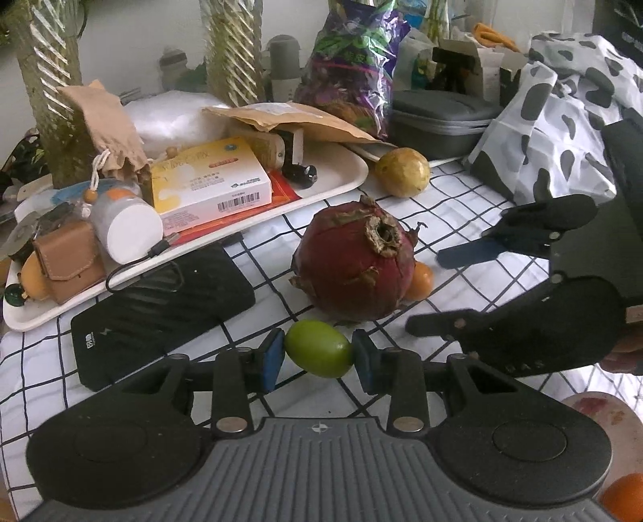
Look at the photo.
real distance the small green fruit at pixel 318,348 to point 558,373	19.8 cm
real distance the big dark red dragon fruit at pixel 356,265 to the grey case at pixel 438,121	26.3 cm
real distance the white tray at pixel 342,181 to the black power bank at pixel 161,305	22.1 cm
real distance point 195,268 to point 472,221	27.5 cm
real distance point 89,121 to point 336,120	24.5 cm
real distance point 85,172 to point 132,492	38.0 cm
